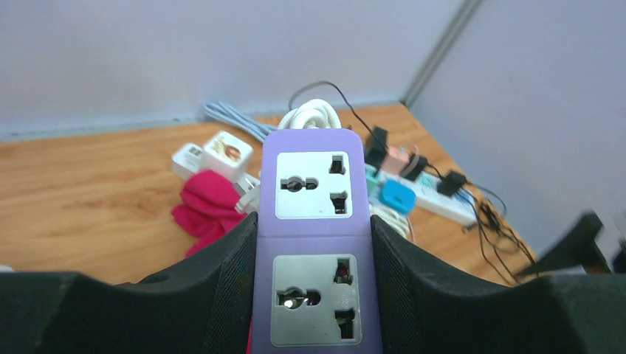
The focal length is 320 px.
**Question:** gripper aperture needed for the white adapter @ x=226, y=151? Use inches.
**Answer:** 2.5 in

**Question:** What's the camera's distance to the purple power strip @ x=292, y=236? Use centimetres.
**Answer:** 13.5 cm

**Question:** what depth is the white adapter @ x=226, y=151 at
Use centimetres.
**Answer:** 44.6 cm

